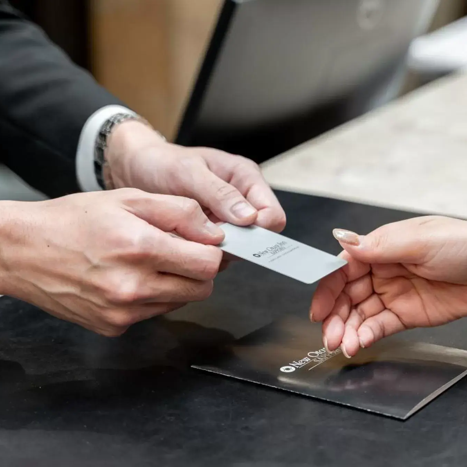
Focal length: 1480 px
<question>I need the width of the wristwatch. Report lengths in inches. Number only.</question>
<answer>1.8</answer>
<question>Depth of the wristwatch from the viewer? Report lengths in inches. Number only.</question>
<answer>38.5</answer>
